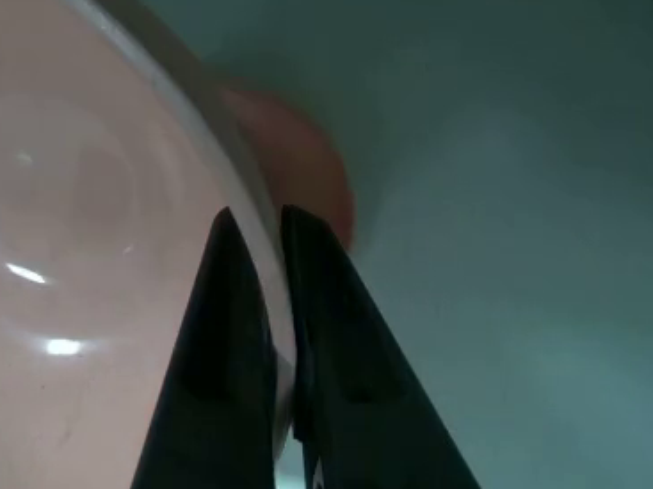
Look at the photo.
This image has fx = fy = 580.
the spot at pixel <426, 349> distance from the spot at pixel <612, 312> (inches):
3
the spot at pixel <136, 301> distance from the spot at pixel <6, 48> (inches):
3
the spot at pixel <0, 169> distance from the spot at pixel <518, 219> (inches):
9
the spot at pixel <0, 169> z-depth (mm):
152
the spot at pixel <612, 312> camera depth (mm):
279
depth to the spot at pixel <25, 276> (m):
0.17
